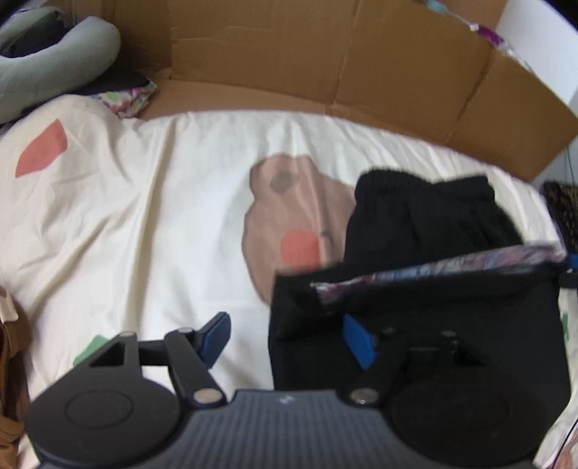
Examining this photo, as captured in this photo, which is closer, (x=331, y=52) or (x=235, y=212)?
(x=235, y=212)

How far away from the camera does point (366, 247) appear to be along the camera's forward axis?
190mm

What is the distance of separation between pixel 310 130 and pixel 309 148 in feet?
0.135

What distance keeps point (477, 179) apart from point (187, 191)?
0.896 feet

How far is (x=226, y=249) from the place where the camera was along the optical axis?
0.204 metres

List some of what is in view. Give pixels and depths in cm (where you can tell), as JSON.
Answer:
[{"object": "cream bed sheet", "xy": [145, 217], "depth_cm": 20.0}, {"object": "cardboard sheet", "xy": [325, 65], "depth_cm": 34.0}, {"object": "black knit garment", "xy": [426, 220], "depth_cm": 18.9}, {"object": "brown garment", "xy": [11, 379]}]

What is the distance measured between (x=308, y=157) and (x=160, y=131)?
167 mm

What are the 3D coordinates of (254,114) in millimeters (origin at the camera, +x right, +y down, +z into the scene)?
(-41, -176, 291)

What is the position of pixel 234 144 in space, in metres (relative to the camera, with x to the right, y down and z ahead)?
(-0.055, -0.120, 0.259)

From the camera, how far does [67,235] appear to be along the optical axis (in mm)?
172

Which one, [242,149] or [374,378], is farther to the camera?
[242,149]

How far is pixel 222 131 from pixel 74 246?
19.2 centimetres

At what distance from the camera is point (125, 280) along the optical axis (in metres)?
0.175

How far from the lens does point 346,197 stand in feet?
0.820

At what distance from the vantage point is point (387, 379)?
0.066m

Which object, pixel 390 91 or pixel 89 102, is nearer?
pixel 89 102

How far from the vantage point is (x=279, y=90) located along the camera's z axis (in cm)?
38.5

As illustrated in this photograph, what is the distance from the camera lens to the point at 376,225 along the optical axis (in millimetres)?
196
